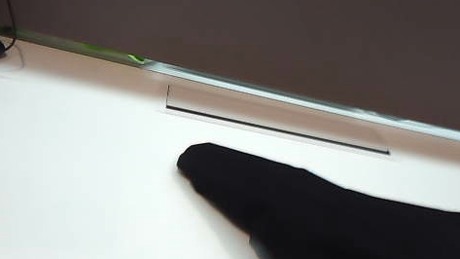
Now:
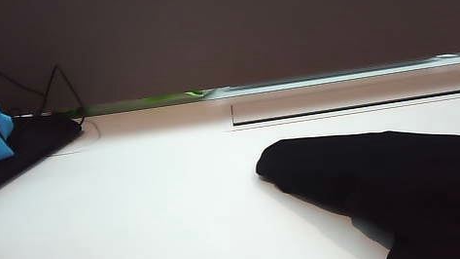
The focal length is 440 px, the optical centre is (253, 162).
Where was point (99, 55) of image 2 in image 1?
out of view
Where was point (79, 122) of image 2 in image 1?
[4, 42]
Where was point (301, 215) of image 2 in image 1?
[208, 221]
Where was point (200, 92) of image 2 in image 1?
[141, 59]
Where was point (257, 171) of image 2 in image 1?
[177, 164]
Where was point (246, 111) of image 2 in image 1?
[181, 97]
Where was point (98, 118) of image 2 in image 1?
[26, 45]
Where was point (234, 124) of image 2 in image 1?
[167, 106]
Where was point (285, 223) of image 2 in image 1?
[191, 224]
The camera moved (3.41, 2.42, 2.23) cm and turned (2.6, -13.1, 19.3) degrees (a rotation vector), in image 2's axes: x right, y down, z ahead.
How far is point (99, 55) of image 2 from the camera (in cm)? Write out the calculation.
Match in image 1: out of view, so can't triangulate
Depth ≈ 69.6 cm
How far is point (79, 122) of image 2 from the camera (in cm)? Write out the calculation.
Match in image 1: (4, 42)
Lens distortion: small
With the camera's turn undone = (4, 42) rotated by (-2.6, 13.1, -19.3) degrees = (104, 137)
Parallax in x = 104 - 79 = 25 px
Pixels from centre = 104 - 253 = -149 px
Depth = (focal length · move right - pixels from centre · move ahead) / parallax = (440 · 3.41 - (-149) · 2.23) / 25 = (1500.4 - (-332.27)) / 25 = 1832.67 / 25 = 73.3 cm
